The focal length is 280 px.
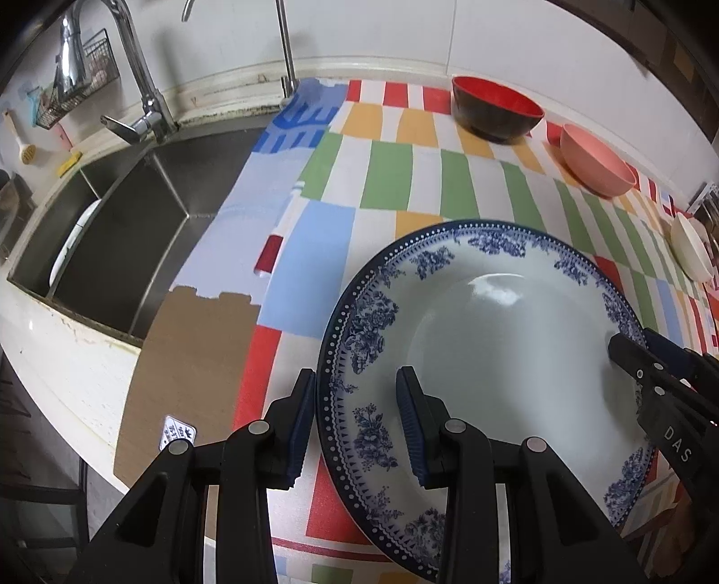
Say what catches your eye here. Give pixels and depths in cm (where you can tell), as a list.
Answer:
- large blue-and-white plate (494,342): 13.6 cm
- steel sink (122,234)
- striped cloth (391,175): 21.4 cm

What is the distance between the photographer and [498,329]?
0.139m

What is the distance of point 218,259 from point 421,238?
5.66 inches

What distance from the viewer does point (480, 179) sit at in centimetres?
21.6

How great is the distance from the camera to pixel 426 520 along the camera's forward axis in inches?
3.23

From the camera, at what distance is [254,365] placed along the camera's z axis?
0.465ft

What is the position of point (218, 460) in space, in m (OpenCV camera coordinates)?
(-0.041, 0.046, 0.065)

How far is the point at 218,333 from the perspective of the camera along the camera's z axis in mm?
155

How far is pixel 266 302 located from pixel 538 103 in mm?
469

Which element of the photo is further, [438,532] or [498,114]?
[498,114]

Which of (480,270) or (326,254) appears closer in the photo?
(480,270)

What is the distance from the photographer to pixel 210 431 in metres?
0.128

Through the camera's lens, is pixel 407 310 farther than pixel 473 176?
No

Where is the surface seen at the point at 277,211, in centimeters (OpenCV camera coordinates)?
(-6.1, -7.2, 19.7)

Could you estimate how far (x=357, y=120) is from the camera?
0.262 metres

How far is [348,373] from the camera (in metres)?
0.112

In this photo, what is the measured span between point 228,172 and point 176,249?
7.20 inches

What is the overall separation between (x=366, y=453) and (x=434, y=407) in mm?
33
